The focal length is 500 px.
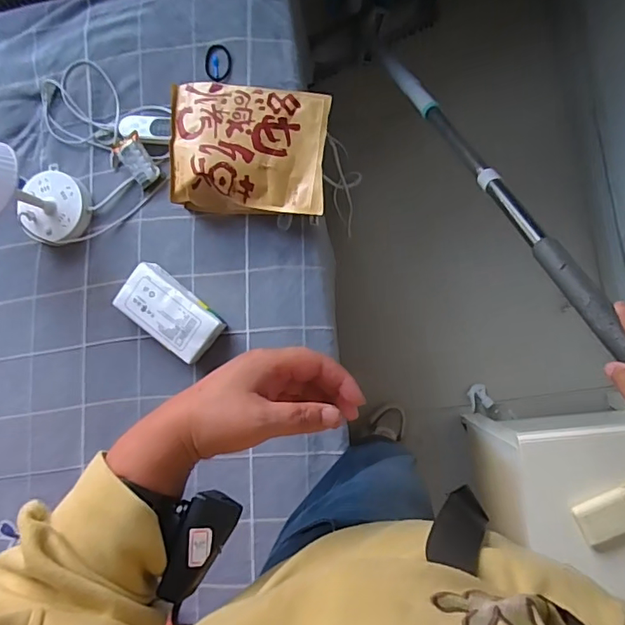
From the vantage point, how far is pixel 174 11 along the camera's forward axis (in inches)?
36.86

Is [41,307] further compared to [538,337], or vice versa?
[538,337]

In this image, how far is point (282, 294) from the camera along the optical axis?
0.88 metres

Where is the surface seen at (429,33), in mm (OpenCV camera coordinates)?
(333, -797, 1443)

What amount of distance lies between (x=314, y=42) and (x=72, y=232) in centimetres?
80.4

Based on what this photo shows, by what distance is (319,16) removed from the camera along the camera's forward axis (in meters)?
1.27

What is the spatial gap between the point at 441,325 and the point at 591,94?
643 millimetres

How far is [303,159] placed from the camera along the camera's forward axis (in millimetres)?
831

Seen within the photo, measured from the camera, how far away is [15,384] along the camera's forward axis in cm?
93.0

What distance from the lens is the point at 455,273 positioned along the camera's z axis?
1.34 metres

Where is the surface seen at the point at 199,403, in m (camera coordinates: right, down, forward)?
(-0.079, 0.063, 0.351)

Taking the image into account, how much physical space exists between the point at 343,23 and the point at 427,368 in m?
0.92

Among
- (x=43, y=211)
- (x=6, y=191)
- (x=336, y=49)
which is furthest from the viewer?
(x=336, y=49)

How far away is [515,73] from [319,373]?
1414 mm

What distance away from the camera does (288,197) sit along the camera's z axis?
2.746 feet

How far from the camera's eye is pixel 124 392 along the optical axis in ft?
2.99

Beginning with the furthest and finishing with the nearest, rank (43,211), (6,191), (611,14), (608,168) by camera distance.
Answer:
1. (608,168)
2. (611,14)
3. (43,211)
4. (6,191)

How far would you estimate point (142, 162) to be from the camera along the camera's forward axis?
2.992 ft

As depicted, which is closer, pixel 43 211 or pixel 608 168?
pixel 43 211

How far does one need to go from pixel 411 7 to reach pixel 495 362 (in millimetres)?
925

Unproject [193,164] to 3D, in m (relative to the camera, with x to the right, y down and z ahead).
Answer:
(-0.194, -0.242, 0.824)

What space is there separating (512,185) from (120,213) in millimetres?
1200

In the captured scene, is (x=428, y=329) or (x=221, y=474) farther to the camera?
(x=428, y=329)
